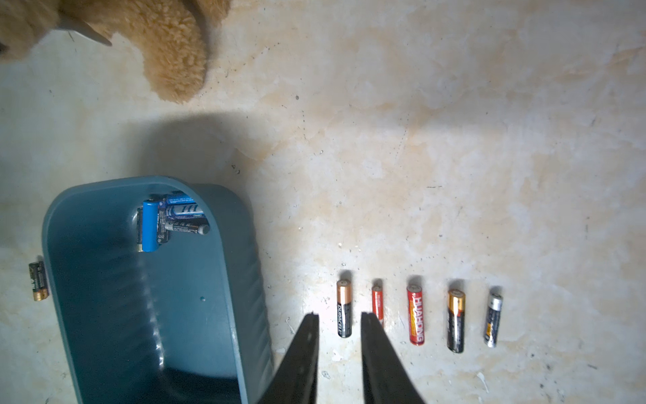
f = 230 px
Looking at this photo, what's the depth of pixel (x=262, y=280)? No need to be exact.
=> 23 cm
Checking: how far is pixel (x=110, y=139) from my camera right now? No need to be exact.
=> 24 cm
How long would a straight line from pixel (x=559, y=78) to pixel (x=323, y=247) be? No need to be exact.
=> 23 cm
